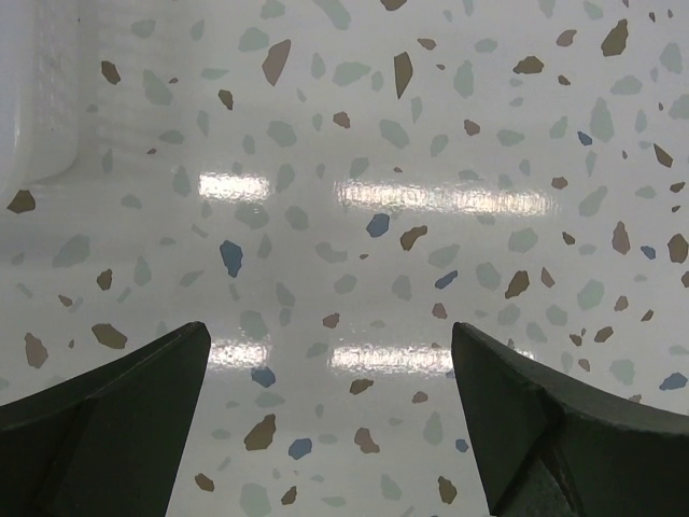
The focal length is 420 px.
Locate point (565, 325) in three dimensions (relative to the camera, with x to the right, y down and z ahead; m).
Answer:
(0.137, 0.041, 0.266)

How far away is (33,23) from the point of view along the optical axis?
139mm

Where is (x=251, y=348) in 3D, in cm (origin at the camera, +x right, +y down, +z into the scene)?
(-6.0, 5.2, 25.1)

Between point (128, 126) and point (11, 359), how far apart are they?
0.15 meters

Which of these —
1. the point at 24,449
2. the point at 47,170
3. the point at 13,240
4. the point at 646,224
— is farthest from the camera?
the point at 646,224

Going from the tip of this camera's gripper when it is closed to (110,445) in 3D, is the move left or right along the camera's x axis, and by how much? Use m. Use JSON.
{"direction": "left", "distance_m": 0.042}

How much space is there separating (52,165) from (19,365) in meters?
0.12

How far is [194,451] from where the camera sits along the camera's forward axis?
0.25 meters

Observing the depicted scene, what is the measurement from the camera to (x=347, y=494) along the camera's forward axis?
0.861 feet

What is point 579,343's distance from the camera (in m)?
0.27

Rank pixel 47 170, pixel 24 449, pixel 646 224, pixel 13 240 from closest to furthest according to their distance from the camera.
pixel 24 449 < pixel 47 170 < pixel 13 240 < pixel 646 224

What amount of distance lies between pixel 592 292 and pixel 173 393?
25.4 centimetres

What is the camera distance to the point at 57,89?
197 mm

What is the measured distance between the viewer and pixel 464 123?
0.25m

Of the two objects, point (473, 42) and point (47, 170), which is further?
point (473, 42)

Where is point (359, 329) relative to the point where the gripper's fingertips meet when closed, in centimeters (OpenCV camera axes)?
(1.3, 1.6, 10.8)

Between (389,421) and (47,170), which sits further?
(389,421)

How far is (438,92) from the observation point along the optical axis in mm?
250

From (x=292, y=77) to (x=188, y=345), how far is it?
0.18 metres

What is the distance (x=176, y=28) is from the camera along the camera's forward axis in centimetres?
23.6

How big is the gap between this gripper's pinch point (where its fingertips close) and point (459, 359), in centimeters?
4.5

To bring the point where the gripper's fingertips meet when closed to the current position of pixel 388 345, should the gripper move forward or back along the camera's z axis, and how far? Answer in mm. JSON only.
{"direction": "forward", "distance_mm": 110}

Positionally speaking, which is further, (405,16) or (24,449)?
(405,16)

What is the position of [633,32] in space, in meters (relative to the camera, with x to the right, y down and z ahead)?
(0.175, -0.142, 0.258)

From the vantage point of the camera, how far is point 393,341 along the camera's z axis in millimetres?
258

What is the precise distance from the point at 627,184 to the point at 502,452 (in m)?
0.23

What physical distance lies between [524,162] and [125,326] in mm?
260
